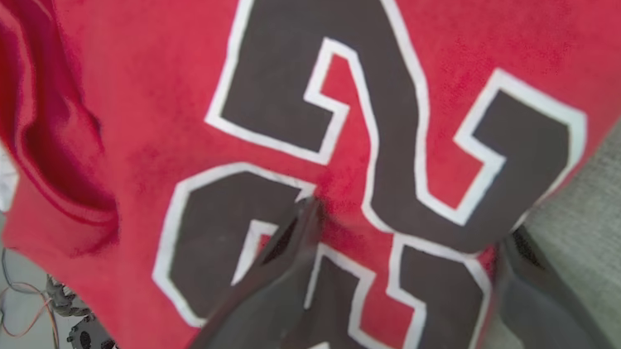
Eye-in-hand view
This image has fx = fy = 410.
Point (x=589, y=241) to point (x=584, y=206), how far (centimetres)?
0.7
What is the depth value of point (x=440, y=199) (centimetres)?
8.4
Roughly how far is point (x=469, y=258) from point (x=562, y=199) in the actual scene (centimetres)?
2.4
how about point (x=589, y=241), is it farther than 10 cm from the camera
No.
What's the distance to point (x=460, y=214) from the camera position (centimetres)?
8.3
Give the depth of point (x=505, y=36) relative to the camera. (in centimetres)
7.2
